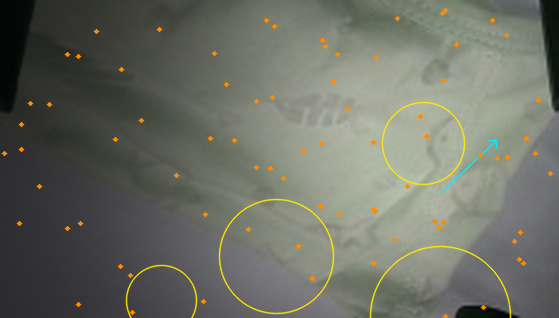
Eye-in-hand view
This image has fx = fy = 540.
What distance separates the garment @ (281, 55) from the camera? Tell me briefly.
It's about 158 millimetres away.
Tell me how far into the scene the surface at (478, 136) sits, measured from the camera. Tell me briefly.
It's about 186 millimetres away.
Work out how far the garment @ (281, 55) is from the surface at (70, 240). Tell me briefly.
Best guess: 107 millimetres.
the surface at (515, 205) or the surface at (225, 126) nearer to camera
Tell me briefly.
The surface at (225, 126) is in front.
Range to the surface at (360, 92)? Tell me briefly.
The surface at (360, 92) sits about 170 millimetres away.
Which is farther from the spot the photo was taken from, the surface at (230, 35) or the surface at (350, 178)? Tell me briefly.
Probably the surface at (350, 178).
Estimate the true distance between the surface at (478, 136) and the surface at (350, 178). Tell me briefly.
My estimate is 49 millimetres.
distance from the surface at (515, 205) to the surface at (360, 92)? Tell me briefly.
Close to 97 millimetres.
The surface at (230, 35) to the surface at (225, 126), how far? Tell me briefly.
approx 31 millimetres
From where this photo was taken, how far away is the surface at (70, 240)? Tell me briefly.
Maybe 204 millimetres.
